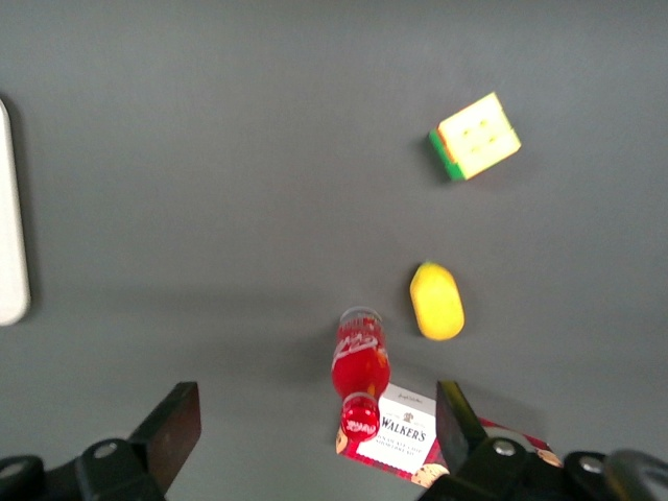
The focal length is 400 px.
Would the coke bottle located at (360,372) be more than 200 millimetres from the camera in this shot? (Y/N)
Y.

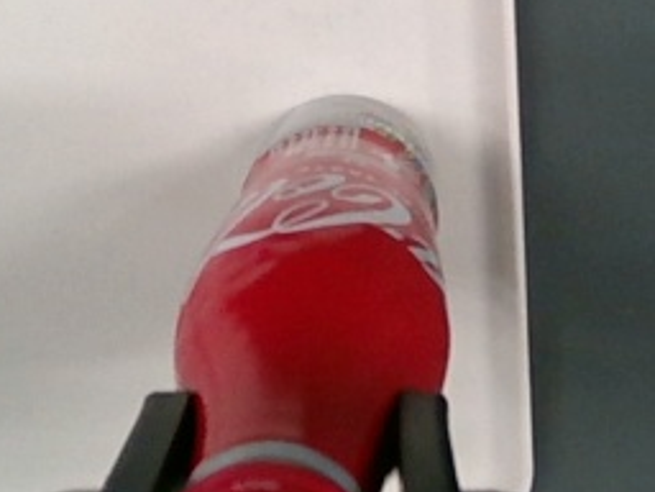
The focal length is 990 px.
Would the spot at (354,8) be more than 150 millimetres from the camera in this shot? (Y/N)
Y.

